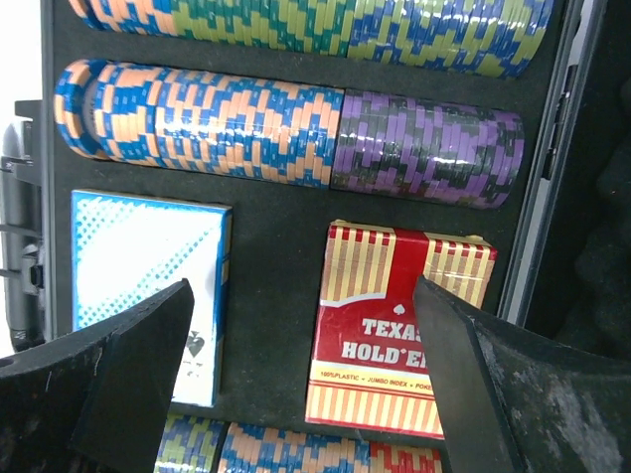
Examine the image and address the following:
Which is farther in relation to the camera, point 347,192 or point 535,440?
point 347,192

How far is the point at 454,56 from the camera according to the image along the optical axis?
14.2 centimetres

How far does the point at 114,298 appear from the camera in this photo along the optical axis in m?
0.167

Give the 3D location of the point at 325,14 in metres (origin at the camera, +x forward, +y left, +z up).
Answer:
(0.136, -0.003, 0.078)

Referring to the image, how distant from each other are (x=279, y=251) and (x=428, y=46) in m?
0.098

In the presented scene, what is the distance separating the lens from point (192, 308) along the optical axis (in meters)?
0.149

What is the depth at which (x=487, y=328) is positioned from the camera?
92 millimetres

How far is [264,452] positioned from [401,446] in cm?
6.5

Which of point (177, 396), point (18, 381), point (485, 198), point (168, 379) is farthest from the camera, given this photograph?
point (177, 396)

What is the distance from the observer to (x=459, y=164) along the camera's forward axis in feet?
0.462

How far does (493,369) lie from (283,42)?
0.131 m

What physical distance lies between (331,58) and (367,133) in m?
0.037

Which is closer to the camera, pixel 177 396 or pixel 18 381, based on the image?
pixel 18 381

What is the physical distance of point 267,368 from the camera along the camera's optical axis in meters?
0.179

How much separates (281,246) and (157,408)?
0.077m

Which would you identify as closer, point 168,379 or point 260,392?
point 168,379

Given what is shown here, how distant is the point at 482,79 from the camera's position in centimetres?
15.1

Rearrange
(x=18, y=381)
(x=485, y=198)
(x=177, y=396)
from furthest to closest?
(x=177, y=396) > (x=485, y=198) > (x=18, y=381)

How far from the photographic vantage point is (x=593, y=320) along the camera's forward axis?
0.148m

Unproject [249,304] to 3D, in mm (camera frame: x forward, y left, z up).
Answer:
(174, 29, -30)

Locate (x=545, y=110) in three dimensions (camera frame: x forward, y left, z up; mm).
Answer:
(151, -90, 49)

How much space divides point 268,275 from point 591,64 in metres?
0.148

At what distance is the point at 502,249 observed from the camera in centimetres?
16.4
